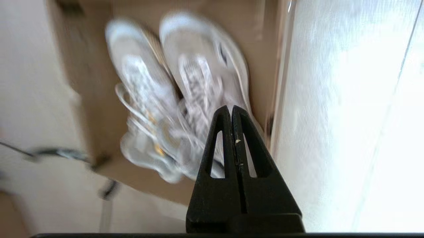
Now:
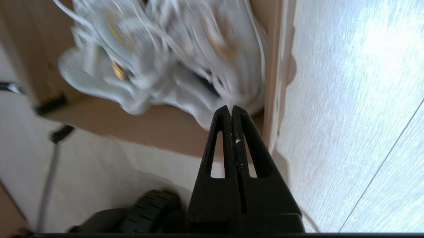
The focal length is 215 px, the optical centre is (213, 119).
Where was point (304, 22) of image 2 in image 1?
[287, 106]
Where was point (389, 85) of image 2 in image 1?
[354, 146]
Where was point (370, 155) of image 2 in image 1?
[354, 197]
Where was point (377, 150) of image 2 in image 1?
[358, 192]
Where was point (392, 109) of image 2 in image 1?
[360, 162]
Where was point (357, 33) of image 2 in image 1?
[324, 113]
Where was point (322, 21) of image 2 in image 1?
[299, 106]
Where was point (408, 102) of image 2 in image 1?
[369, 157]
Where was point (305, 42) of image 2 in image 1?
[290, 118]
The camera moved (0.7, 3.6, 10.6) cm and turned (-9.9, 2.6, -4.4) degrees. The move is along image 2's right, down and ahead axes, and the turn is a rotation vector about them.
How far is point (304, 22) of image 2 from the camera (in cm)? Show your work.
Same point in image 1: (287, 106)
Lens distortion: small
Without the rotation = (287, 106) rotated by (9.9, -2.6, 4.4) degrees = (280, 74)
Disparity in y = 74 - 22 = 52 px
Pixels from centre = 74 - 119 = -45 px
Depth = (focal length × move down - pixels from centre × move ahead) / disparity = (215 × 3.6 - (-45) × 10.6) / 52 = (774 - (-477)) / 52 = 1251 / 52 = 24.1 cm
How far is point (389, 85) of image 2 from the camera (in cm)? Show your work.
Same point in image 1: (354, 146)
Lens distortion: small
Without the rotation = (354, 146) rotated by (9.9, -2.6, 4.4) degrees = (338, 118)
Disparity in x = 338 - 389 = -51 px
Pixels from centre = 338 - 213 = 125 px
Depth = (focal length × move right - pixels from centre × move ahead) / disparity = (215 × 0.7 - 125 × 10.6) / (-51) = (150.5 - 1325) / (-51) = -1174.5 / (-51) = 23.0 cm
